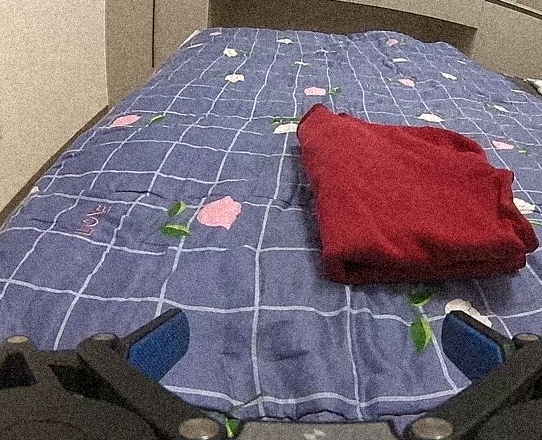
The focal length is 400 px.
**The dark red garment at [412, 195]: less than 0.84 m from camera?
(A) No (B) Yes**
(B)

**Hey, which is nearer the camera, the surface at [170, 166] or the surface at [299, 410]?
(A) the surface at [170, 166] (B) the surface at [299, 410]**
(B)

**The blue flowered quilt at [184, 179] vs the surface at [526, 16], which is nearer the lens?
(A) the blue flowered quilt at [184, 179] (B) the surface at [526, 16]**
(A)

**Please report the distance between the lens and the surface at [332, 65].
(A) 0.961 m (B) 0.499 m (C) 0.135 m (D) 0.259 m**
(A)

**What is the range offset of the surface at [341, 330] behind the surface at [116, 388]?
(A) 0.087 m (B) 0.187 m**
(B)

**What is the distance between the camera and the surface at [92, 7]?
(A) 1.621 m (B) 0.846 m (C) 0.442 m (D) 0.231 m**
(A)

